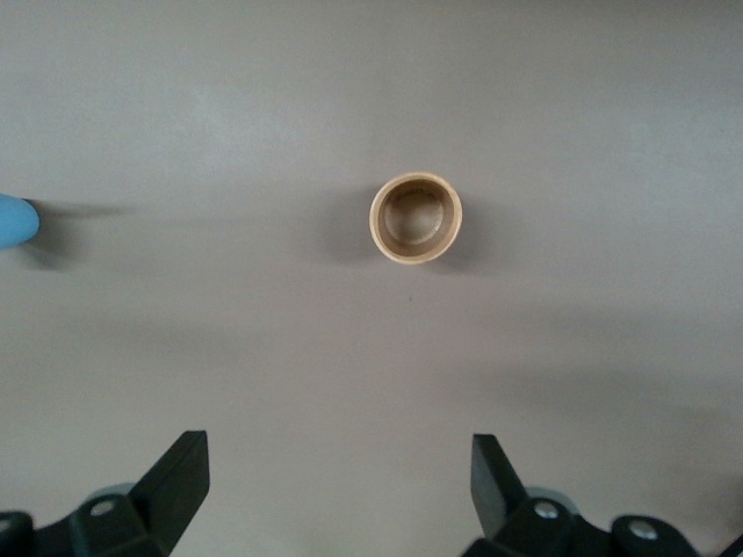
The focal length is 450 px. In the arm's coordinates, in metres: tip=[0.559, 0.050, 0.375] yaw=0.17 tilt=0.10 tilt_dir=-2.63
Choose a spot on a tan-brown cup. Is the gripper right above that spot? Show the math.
Tan-brown cup: at (416, 208)
Where the gripper would land: (391, 283)
Error right in the image ≈ 0.029 m
Error up in the image ≈ 0.088 m
Image right, in the arm's axes = (cos(yaw), sin(yaw)) = (cos(0.17), sin(0.17)) = (0.986, 0.169)
Image up, in the arm's axes = (-sin(yaw), cos(yaw)) = (-0.169, 0.986)
Move = error right × image right + error up × image up = 0.029 × (0.986, 0.169) + 0.088 × (-0.169, 0.986) = (0.014, 0.092) m
Goal = tip + move = (0.559, 0.050) + (0.014, 0.092) = (0.573, 0.142) m
Length of the move = √(0.014² + 0.092²) = 0.093 m
Lined up (within 0.02 m)? 0.093 ≥ 0.02, so no
